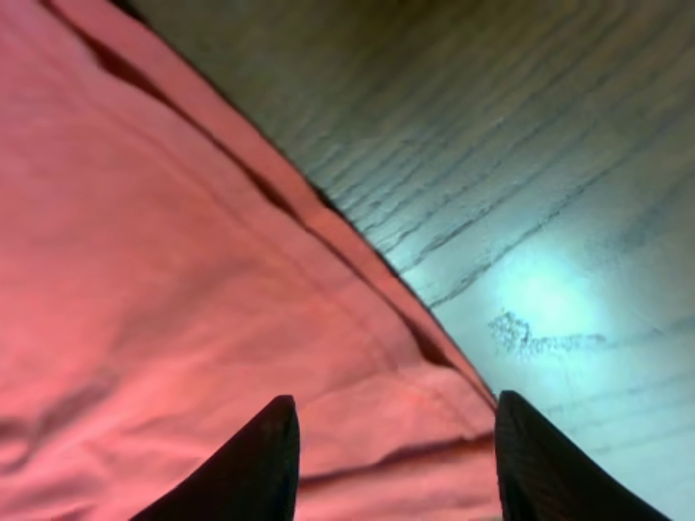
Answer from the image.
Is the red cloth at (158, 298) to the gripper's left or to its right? Left
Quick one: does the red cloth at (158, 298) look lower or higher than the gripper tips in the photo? Higher
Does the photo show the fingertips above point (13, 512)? Yes
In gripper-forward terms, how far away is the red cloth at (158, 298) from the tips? Roughly 3.0 inches
